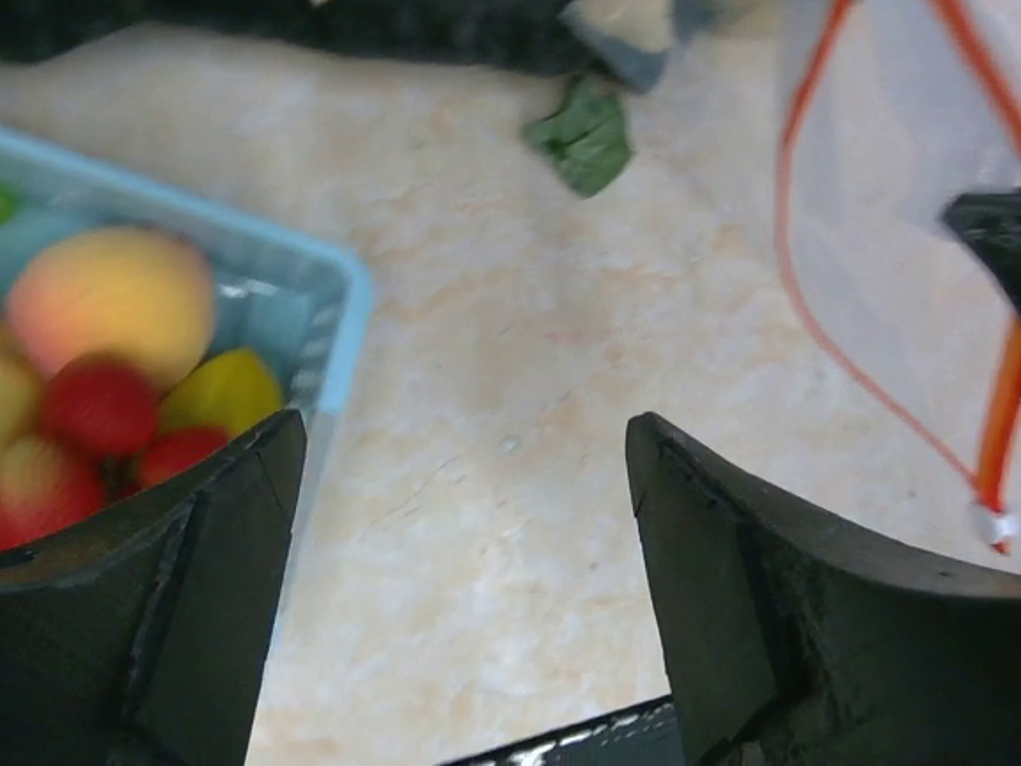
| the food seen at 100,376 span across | 4.0cm. |
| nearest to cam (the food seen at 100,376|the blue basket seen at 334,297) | The food. |
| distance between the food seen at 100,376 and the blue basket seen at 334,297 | 10.1cm. |
